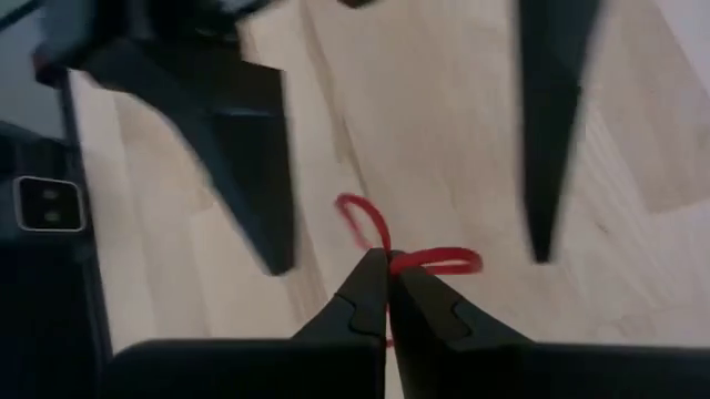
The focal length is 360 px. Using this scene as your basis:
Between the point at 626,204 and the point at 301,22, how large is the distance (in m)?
0.24

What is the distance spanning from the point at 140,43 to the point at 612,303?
0.761 ft

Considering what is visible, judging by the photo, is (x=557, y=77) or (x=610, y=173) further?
(x=610, y=173)

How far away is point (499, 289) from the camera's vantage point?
0.20 metres

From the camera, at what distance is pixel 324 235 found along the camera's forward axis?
237 mm

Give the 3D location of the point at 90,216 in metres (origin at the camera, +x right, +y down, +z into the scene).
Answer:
(-0.222, 0.013, 0.296)

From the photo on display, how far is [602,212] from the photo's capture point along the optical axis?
192 millimetres

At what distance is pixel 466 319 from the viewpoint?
6.5cm

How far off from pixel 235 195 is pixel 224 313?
0.18 metres

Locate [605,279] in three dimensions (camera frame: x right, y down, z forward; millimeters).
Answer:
(131, 42, 189)

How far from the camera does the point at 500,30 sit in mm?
219

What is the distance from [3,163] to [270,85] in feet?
0.92

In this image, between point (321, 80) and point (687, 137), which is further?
point (321, 80)

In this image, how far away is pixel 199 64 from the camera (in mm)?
105

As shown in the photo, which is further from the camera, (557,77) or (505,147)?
(505,147)

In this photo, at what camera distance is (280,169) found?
0.12 meters

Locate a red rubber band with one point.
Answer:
(413, 257)

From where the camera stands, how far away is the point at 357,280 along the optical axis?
0.08 meters
